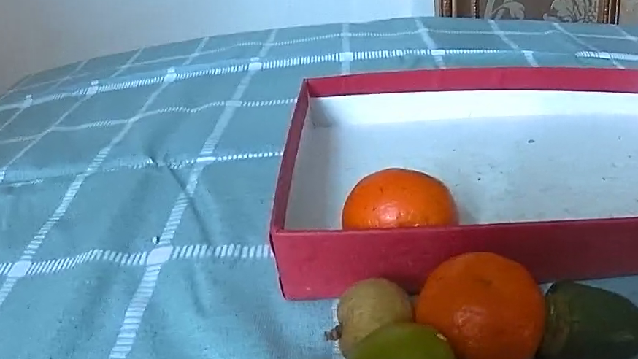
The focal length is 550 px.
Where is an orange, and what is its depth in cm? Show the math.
Position in the image: (482, 300)
Edge pixels: (440, 265), (534, 353)
Apparent span = sqrt((534 - 440)^2 + (353 - 265)^2) = 129 px
Physical span ≈ 4.2 cm
Distance = focal length * physical span / apparent span = 550 * 4.2 / 129 = 17.9 cm
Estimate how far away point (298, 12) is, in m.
0.854
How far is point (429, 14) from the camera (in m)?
0.867
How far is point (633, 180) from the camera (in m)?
0.295
